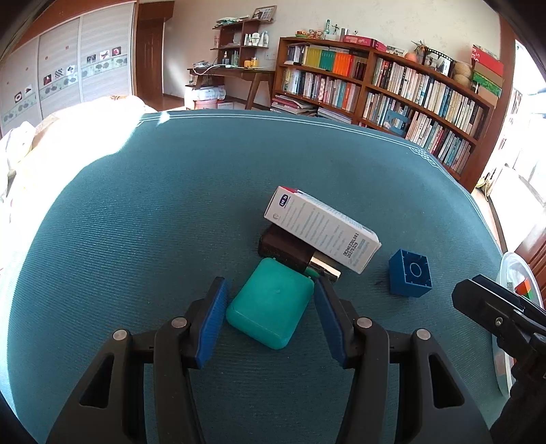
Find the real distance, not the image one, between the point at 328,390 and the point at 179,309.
About 10 cm, straight-line.

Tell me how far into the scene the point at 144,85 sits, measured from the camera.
Around 277 cm.

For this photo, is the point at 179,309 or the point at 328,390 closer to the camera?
The point at 328,390, by the look of it.

